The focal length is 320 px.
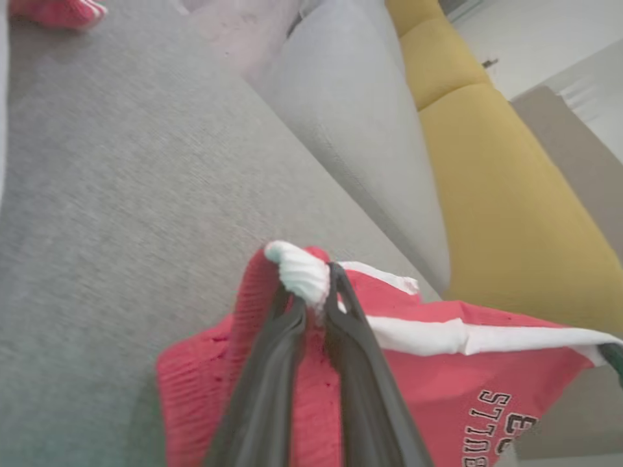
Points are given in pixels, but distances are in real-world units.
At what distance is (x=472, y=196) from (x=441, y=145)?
13.77 inches

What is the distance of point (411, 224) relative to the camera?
646mm

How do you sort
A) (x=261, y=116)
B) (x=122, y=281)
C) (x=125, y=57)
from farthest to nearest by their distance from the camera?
(x=261, y=116), (x=125, y=57), (x=122, y=281)

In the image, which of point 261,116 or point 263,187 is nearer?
point 263,187

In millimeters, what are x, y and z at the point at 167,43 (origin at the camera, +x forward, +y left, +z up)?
(225, 101, 134)

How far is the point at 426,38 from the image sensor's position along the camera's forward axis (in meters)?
2.033

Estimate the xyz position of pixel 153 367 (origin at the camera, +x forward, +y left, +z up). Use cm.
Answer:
(12.8, 6.5, -5.5)

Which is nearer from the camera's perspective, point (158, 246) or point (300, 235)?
point (158, 246)

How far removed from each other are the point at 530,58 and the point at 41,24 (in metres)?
2.329

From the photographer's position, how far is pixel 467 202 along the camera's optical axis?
97.1 centimetres

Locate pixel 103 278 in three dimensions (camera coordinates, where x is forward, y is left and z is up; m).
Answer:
(0.127, 0.084, -0.018)

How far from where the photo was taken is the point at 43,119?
0.438 ft

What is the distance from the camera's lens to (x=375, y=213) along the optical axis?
0.579m

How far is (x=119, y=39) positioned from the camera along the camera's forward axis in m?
0.188

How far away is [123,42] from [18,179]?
0.117 metres

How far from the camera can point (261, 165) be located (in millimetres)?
246

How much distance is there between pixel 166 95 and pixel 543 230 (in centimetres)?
87.2

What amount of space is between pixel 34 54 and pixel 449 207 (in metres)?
1.029

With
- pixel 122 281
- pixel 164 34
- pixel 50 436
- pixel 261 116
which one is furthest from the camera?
pixel 261 116

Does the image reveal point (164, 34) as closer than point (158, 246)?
No

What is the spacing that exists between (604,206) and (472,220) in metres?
0.499

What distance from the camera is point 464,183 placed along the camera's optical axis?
40.72 inches

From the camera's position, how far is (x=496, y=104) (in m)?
1.245
